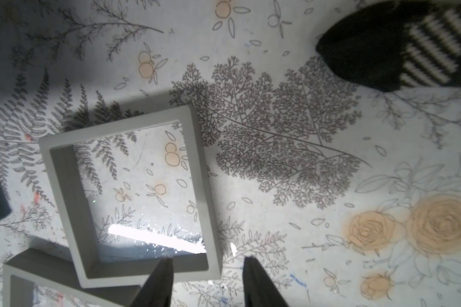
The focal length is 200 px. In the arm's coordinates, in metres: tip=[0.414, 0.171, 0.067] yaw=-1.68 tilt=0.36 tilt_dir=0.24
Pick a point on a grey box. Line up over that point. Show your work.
Grey box: pixel (195, 267)
Spot straight below the gripper: (216, 228)
Offset right in the picture ≈ -0.014 m
Offset up in the picture ≈ -0.027 m
Picture right, in the arm's axes = (cos(yaw), sin(yaw)) = (cos(-1.68), sin(-1.68)) = (-0.109, -0.994)
Picture up, in the arm's axes = (-sin(yaw), cos(yaw)) = (0.994, -0.109)
Move = offset right * picture right + offset up * picture up = -0.014 * (-0.109, -0.994) + (-0.027) * (0.994, -0.109) = (-0.025, 0.017) m
Target = tip + move = (0.414, 0.171) + (-0.025, 0.017) = (0.389, 0.188) m
Length of the move = sqrt((-0.025)^2 + 0.017^2) = 0.030 m
Lined up before the move (within 0.02 m)? 0.030 >= 0.02, so no
